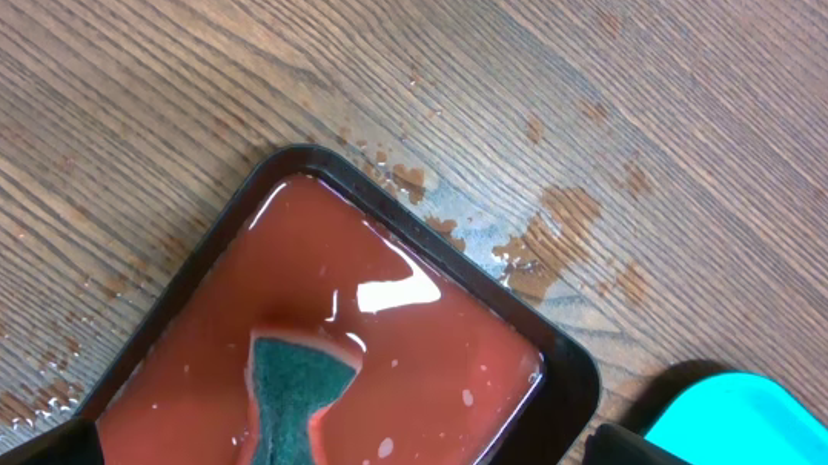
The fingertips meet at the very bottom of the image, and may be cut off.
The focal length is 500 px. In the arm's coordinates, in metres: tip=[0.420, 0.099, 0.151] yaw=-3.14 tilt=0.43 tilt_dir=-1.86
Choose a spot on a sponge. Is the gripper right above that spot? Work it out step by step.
Sponge: at (303, 369)
Spot straight below the gripper: (301, 322)
Gap right in the picture ≈ 0.000 m
Gap up in the picture ≈ -0.017 m
Picture right, in the arm's axes = (cos(yaw), sin(yaw)) = (cos(-3.14), sin(-3.14)) = (-1.000, -0.002)
Picture up, in the arm's axes = (-sin(yaw), cos(yaw)) = (0.002, -1.000)
Move = gap right * picture right + gap up * picture up = 0.000 * (-1.000, -0.002) + (-0.017) * (0.002, -1.000) = (0.000, 0.017) m
Target = tip + move = (0.420, 0.099) + (0.000, 0.017) = (0.420, 0.116) m
Length of the move = sqrt(0.000^2 + 0.017^2) = 0.017 m
Lined up (within 0.02 m)? 0.017 < 0.02, so yes
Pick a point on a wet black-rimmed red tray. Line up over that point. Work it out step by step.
Wet black-rimmed red tray: at (546, 428)
Spot straight below the gripper: (301, 322)
Gap right in the picture ≈ 0.124 m
Gap up in the picture ≈ -0.053 m
Picture right, in the arm's axes = (cos(yaw), sin(yaw)) = (cos(-3.14), sin(-3.14)) = (-1.000, -0.002)
Picture up, in the arm's axes = (-sin(yaw), cos(yaw)) = (0.002, -1.000)
Move = gap right * picture right + gap up * picture up = 0.124 * (-1.000, -0.002) + (-0.053) * (0.002, -1.000) = (-0.124, 0.053) m
Target = tip + move = (0.420, 0.099) + (-0.124, 0.053) = (0.296, 0.152) m
Length of the move = sqrt((-0.124)^2 + 0.053^2) = 0.135 m
Lined up to begin with (within 0.02 m)? 0.135 >= 0.02, so no
